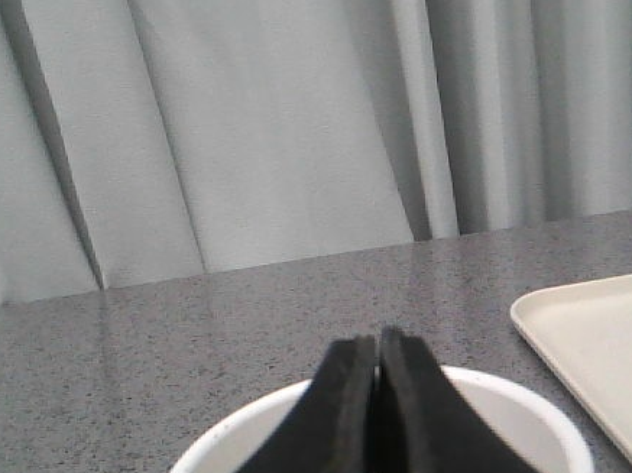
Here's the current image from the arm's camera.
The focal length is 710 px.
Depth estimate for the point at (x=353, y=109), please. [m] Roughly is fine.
about 0.62 meters

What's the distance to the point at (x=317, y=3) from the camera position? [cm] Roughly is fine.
about 60 centimeters

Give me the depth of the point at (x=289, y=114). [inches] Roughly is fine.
about 25 inches

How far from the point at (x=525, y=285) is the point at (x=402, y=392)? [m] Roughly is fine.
about 0.42 meters

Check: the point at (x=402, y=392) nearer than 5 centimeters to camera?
no

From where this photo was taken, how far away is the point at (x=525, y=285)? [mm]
about 495 millimeters

